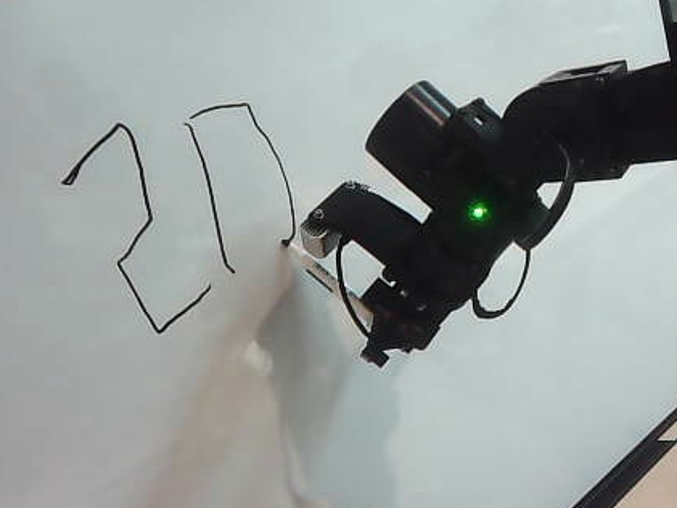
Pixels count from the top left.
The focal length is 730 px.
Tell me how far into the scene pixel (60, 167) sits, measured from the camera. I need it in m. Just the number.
0.511

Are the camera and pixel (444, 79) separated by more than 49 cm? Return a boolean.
True

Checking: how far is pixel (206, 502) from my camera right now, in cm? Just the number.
57.7

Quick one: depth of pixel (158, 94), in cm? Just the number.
54.3

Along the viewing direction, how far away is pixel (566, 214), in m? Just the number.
0.789

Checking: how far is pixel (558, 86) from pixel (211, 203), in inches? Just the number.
11.1

